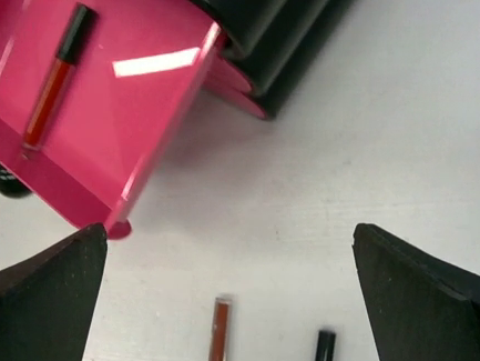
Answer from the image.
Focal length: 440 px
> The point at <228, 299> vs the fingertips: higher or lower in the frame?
In the frame, the point at <228, 299> appears lower than the fingertips.
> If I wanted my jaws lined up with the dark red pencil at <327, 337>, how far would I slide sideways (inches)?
Maybe 2.9 in right.
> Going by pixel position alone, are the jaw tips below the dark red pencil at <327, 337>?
No.
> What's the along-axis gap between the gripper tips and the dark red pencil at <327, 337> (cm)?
Around 3.9 cm forward.
